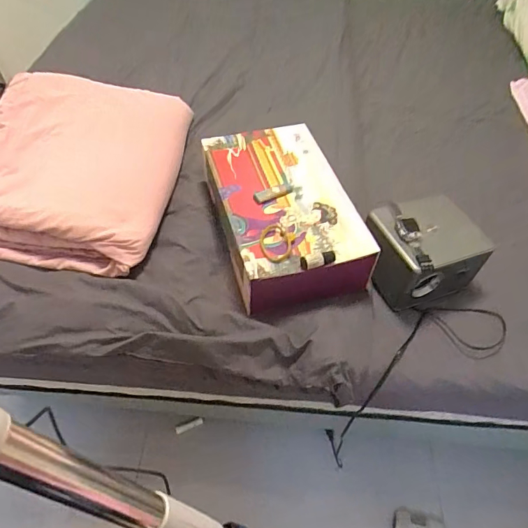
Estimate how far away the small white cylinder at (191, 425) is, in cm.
118.6
